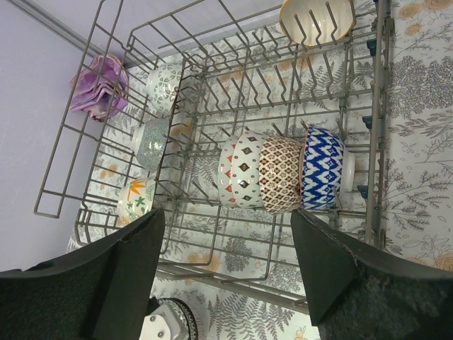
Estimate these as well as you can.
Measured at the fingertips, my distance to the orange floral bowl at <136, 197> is 38.7 cm.
